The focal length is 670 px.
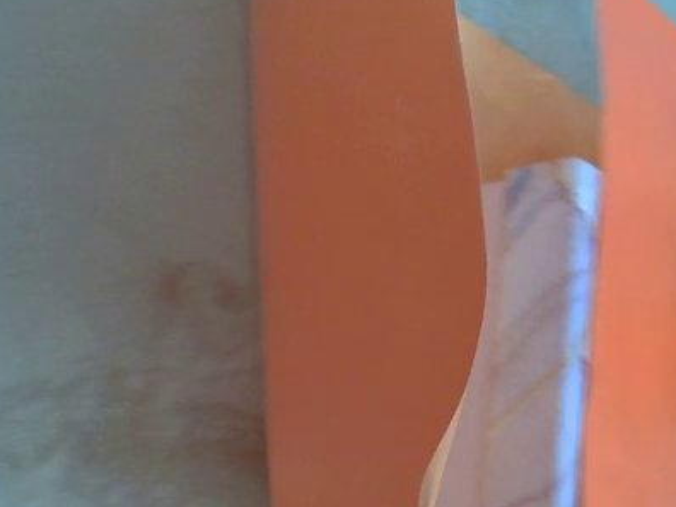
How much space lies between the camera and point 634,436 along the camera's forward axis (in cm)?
22.8

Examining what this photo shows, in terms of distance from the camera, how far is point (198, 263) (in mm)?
205

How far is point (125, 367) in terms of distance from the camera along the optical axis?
0.189 metres

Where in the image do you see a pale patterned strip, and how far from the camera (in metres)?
(533, 355), 0.215 metres

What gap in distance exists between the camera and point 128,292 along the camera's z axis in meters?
0.192

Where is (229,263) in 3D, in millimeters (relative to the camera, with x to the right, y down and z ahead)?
(-33, 4, 212)

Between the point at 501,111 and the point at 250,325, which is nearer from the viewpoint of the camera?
the point at 250,325

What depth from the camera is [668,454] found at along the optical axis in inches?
9.57

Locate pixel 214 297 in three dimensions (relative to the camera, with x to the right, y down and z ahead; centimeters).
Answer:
(-3.7, 1.4, 20.8)

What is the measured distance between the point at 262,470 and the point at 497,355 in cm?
8.8

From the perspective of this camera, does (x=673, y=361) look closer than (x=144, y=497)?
No

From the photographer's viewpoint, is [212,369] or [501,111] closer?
[212,369]

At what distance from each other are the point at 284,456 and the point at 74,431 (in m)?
0.058

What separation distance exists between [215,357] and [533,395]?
0.102m

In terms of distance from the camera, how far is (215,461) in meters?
0.203

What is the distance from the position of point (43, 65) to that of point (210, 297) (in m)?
0.076

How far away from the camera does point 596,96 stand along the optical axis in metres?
0.362

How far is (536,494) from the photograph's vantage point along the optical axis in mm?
200
